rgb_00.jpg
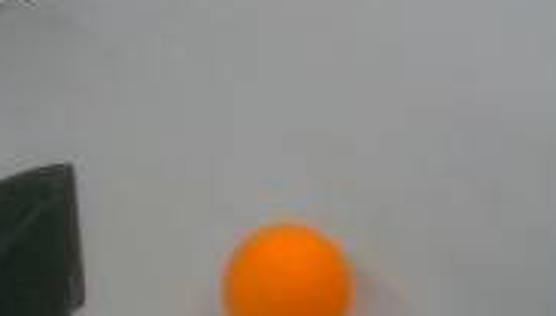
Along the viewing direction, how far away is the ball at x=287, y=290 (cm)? 19.3 centimeters
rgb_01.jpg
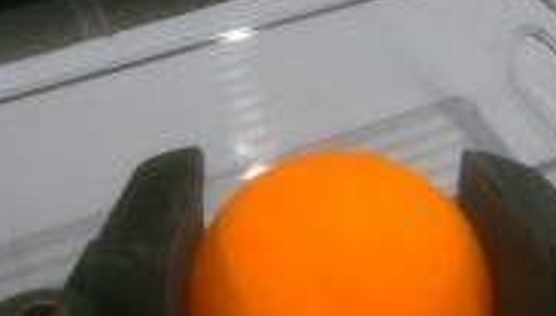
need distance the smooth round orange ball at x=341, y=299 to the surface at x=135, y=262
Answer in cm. 2.1 centimeters
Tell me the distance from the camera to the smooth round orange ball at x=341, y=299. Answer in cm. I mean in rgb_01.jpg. 6.6 centimeters
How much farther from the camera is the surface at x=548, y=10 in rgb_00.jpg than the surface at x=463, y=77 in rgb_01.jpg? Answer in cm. 4.7 centimeters
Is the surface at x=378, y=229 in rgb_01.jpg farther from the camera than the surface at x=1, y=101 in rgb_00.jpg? No
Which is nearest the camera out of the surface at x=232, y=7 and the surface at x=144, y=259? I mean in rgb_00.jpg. The surface at x=144, y=259
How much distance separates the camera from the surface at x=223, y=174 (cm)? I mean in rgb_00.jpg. 27.6 centimeters
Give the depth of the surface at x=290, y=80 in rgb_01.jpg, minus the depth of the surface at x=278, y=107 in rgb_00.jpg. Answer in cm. -4.2 centimeters
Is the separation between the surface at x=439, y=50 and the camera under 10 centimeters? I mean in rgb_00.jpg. No
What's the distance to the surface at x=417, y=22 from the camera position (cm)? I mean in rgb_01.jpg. 26.7 centimeters
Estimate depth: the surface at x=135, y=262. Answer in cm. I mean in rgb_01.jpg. 6.1 centimeters
